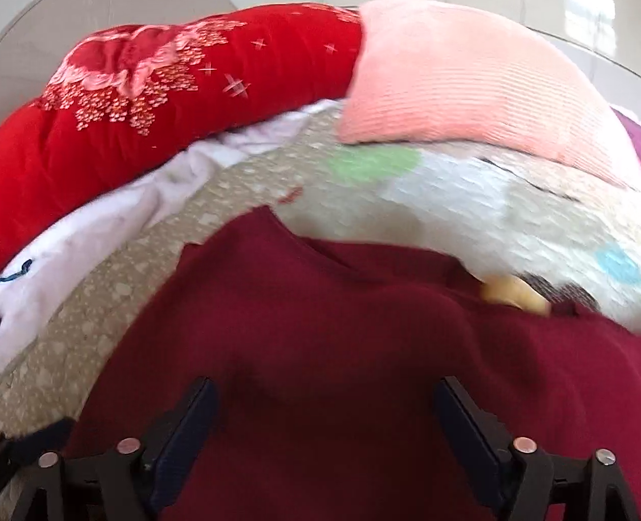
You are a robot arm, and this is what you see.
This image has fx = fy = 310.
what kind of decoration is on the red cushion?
it has a pinkish embroidered-looking design with clusters of small floral shapes and some little star shapes.
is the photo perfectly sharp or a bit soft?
it's a bit soft and blurry, especially around the fabric in the foreground.
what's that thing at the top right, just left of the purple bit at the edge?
it's a pink pillow.
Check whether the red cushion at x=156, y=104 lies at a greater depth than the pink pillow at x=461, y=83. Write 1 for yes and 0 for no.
1
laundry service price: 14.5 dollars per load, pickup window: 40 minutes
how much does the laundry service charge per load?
it charges 14.5 dollars per load.
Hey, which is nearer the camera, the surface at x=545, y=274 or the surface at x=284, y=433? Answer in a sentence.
Between the surface at x=284, y=433 and the surface at x=545, y=274, the nearer to the camera turns out to be the surface at x=284, y=433.
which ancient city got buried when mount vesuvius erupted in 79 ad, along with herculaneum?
pompeii
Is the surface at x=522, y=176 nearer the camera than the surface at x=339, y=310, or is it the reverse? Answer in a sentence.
Weighing the surface at x=522, y=176 against the surface at x=339, y=310 for camera distance, the nearer is the surface at x=339, y=310.
